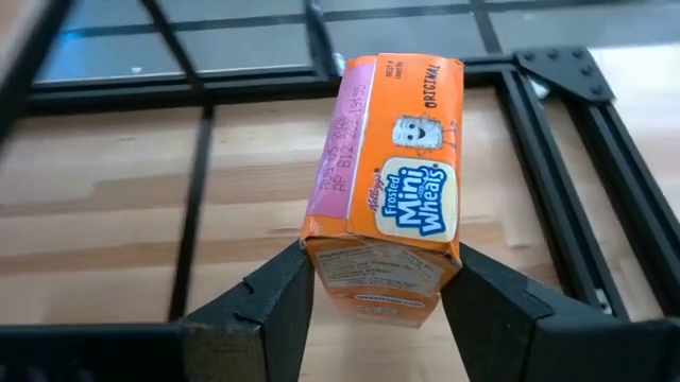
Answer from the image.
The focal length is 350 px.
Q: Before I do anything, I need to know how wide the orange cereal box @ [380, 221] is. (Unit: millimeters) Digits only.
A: 38
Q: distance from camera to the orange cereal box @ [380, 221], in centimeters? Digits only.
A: 8.7
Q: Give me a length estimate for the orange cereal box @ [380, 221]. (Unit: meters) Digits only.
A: 0.103
